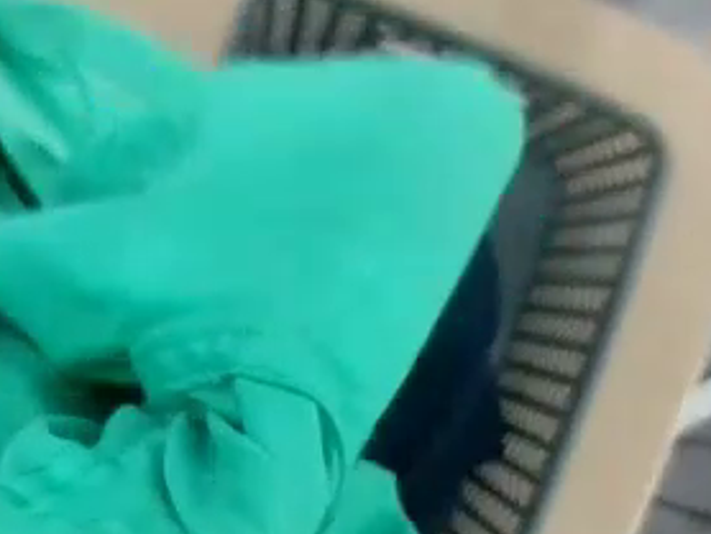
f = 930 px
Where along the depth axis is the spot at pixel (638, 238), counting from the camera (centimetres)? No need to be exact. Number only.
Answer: 44
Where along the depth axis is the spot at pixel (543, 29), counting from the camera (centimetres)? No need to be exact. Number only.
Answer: 57
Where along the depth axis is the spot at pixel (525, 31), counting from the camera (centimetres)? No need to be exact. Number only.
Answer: 56
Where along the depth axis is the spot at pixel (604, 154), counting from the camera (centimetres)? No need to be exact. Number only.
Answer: 50
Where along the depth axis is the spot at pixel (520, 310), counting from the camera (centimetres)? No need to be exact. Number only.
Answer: 56
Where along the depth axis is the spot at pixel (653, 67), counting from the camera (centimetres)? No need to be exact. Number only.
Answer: 58
